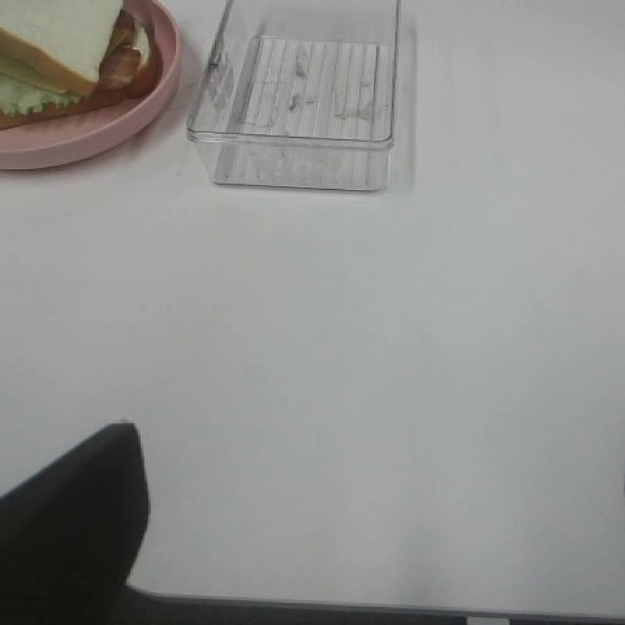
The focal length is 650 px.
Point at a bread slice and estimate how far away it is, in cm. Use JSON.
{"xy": [60, 38], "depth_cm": 46.1}
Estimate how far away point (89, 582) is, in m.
0.098
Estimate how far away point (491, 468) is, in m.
0.337
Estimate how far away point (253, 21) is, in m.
0.556
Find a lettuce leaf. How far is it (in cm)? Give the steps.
Location: (0, 91)
Edge pixels: (12, 114), (21, 83)
Size in pixels = sqrt((21 - 12)**2 + (114 - 83)**2) = 32 px
Physical size ~ 2.4 cm
Depth = focal length * physical size / size in pixels = 650 * 2.4 / 32 = 48.8 cm
